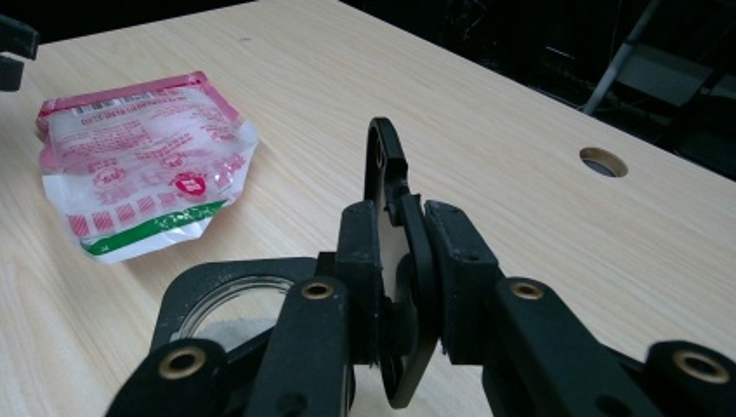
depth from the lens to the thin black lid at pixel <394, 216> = 0.11 m
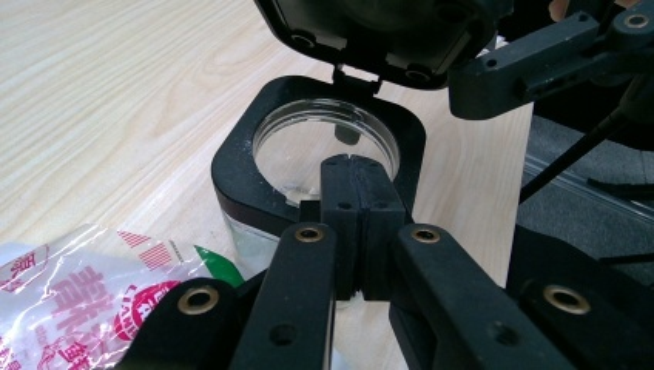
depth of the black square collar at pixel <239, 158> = 0.12 m
